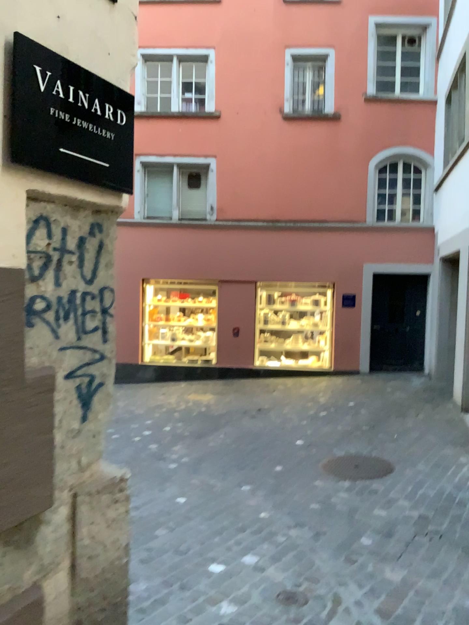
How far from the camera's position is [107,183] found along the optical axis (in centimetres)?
201

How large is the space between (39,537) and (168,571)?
1.50m

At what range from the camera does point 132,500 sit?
4.40 metres

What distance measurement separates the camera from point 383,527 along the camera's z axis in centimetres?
386

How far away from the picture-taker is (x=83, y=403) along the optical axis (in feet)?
6.83

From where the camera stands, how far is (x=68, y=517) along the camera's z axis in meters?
2.00

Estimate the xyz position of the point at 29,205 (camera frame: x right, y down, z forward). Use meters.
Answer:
(-0.69, -0.34, 1.77)

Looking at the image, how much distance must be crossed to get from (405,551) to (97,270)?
2.82m

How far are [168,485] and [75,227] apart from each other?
340 cm

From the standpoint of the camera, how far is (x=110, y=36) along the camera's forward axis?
2029 millimetres

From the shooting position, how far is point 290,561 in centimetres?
332

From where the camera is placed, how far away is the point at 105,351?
2.18 meters

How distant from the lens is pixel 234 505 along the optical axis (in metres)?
4.28

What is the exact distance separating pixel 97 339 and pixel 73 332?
15 centimetres

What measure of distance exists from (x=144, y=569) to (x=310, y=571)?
1.01m

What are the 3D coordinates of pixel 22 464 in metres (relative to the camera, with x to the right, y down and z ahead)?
(-0.72, 0.54, 1.77)

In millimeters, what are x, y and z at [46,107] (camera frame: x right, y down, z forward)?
(-614, -651, 1711)
